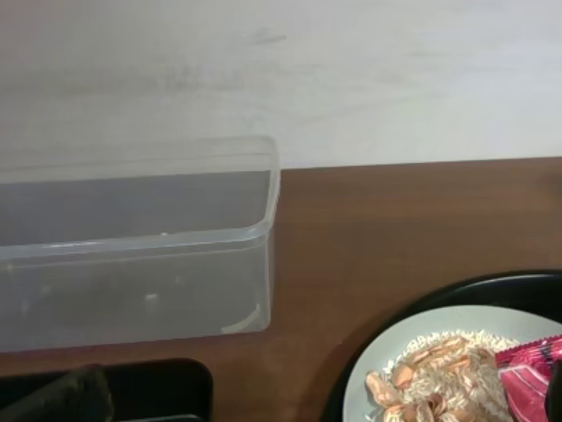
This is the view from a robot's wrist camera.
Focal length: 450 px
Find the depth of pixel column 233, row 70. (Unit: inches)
Approx. 22.7 in.
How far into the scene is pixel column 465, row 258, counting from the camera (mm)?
Approx. 409 mm.
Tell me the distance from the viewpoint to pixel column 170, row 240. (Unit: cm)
Approx. 29.6 cm.
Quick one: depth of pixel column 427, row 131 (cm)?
Approx. 59.5 cm.
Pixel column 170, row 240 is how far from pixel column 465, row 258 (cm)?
Approx. 27.0 cm.
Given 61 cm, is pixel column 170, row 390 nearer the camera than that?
Yes.
